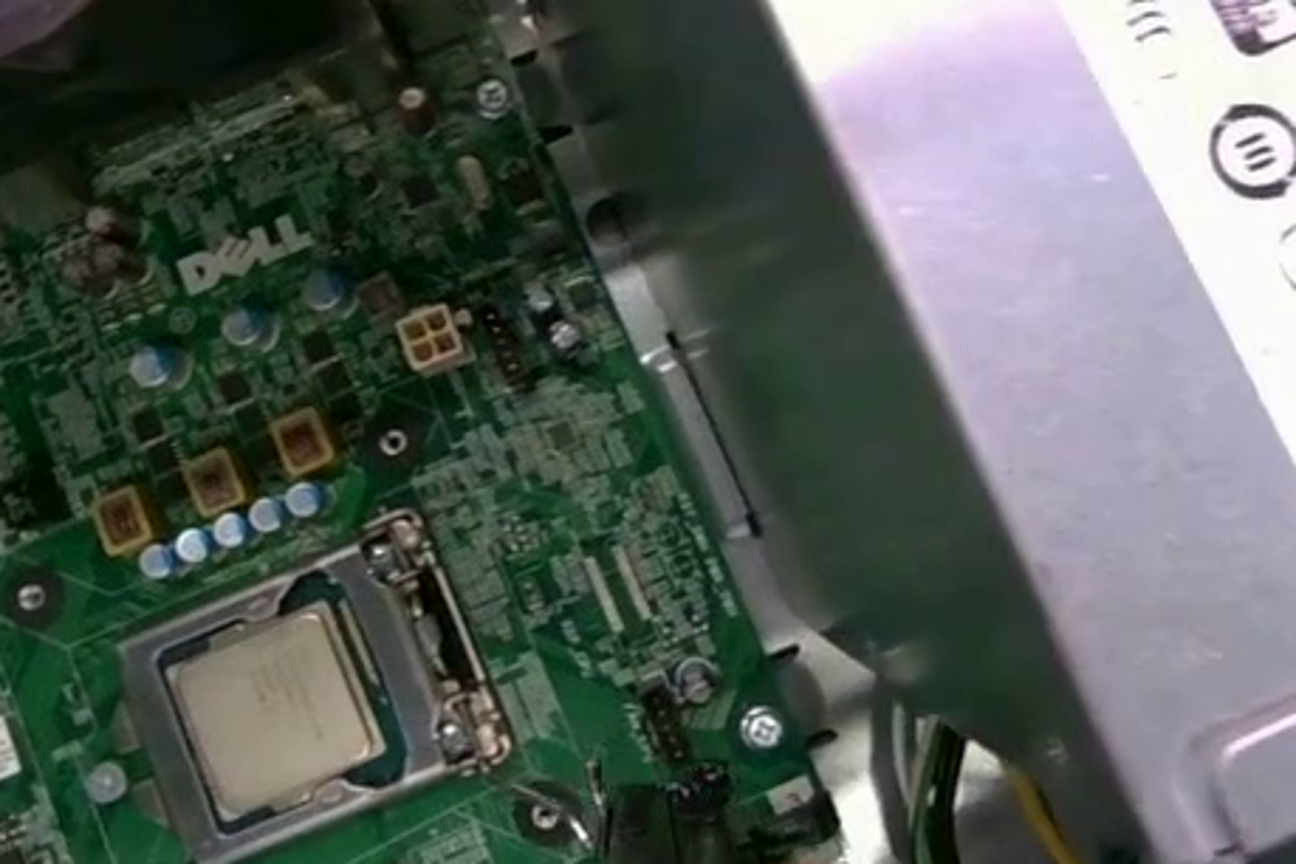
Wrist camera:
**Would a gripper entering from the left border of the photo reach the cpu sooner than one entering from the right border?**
yes

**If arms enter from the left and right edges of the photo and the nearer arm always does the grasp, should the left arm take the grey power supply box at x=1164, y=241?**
no

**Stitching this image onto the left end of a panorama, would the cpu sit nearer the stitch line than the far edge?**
no

